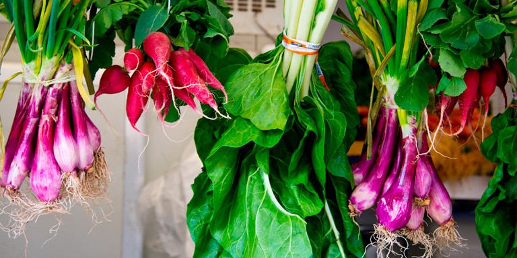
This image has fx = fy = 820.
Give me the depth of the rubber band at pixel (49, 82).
About 93.6 cm.

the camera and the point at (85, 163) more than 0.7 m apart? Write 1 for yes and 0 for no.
1

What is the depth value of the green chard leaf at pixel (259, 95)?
95.0 cm, roughly.

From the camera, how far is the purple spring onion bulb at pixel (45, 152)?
I'd estimate 92.0 cm.

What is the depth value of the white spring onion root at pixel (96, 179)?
Approximately 97.0 cm.

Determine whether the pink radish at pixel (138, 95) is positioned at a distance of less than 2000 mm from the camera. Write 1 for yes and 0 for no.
1

